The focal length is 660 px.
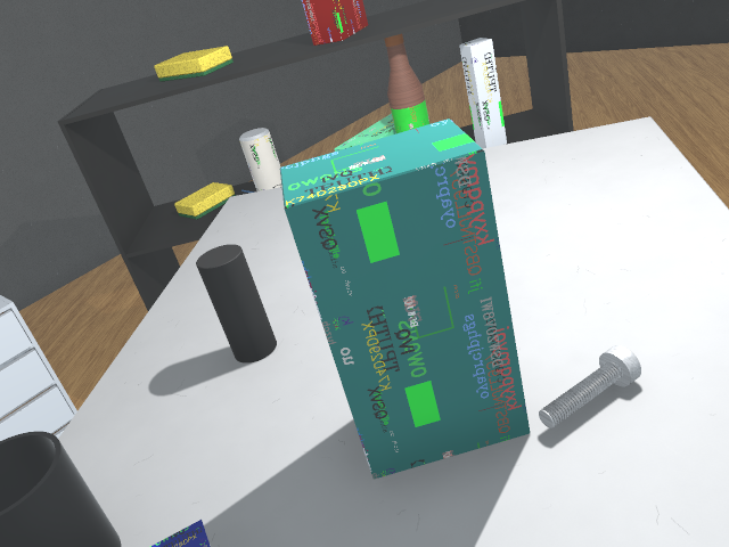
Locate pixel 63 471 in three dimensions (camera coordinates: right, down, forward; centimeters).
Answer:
(-15.5, 10.2, 33.6)

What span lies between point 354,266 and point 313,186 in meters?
0.04

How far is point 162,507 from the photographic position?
1.302 ft

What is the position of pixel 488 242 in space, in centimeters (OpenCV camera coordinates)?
(5.9, -1.5, 31.6)

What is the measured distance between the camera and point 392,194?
29.8cm

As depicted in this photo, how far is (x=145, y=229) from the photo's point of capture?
1.23 m

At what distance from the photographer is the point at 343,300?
1.047ft

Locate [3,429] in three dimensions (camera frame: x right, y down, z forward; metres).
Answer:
(-0.668, 0.288, 1.209)

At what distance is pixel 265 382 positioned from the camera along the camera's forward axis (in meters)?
0.48

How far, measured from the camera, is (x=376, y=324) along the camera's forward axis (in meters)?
0.33

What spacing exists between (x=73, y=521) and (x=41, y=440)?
5.0 centimetres

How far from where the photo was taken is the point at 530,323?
468mm

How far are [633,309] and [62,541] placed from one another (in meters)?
0.38

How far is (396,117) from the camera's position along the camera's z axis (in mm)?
1105

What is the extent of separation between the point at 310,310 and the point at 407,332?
23.4cm

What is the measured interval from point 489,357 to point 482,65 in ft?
2.76

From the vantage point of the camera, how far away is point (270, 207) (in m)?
0.79

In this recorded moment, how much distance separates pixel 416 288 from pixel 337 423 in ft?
0.47
